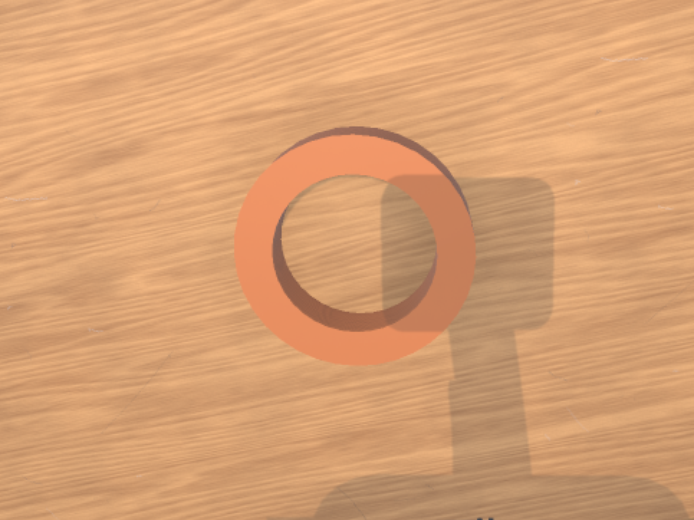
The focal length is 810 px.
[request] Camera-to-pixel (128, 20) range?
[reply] Roughly 37.2 centimeters
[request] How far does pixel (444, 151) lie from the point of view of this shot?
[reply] Roughly 37.6 centimeters
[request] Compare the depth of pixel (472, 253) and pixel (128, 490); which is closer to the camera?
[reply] Pixel (472, 253)
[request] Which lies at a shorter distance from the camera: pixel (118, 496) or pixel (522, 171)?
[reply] Pixel (522, 171)
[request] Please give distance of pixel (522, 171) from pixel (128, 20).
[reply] Roughly 19.2 centimeters
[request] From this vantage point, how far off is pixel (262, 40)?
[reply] Roughly 36.8 centimeters
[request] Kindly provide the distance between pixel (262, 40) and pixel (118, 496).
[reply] Roughly 25.9 centimeters
